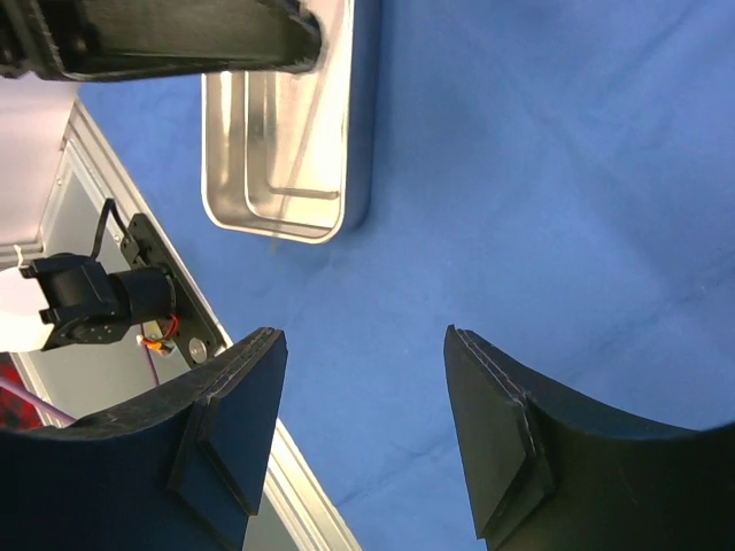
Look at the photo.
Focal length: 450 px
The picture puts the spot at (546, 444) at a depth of 0.067 m.
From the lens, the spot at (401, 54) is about 0.324 m away.
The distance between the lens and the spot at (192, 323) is 0.509 m.
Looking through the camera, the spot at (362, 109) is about 0.328 m away.
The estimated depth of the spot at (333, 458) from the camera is 0.424 m.
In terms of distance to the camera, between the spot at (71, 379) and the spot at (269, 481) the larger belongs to the spot at (71, 379).
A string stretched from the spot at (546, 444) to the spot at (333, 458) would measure 0.391 m.
